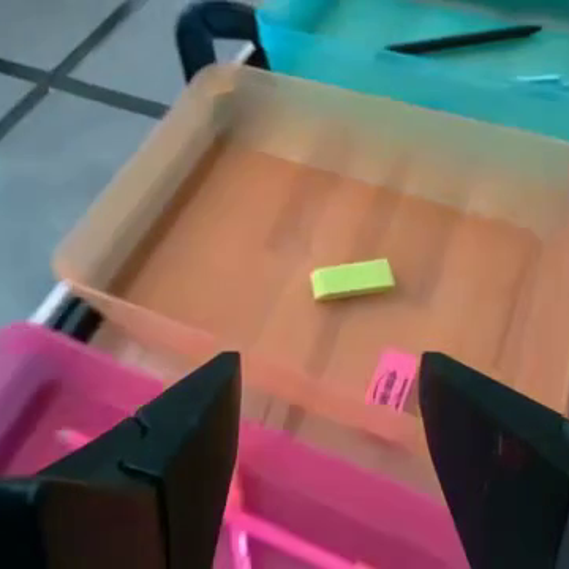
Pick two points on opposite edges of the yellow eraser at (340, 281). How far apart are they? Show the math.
Physical size ≈ 4.9 cm
Opposite edges: (312, 285), (392, 274)
Size in the image = √((392 - 312)² + (285 - 274)²) = 81 px
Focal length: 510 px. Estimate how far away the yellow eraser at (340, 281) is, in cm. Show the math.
Depth = focal length × physical size / size in the image = 510 × 4.9 / 81 = 30.9 cm
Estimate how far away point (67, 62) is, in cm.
189.0
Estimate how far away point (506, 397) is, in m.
0.084
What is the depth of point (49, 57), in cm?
190.9
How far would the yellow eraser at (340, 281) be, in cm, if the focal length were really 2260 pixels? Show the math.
Depth = focal length × physical size / size in the image = 2260 × 4.9 / 81 = 136.7 cm
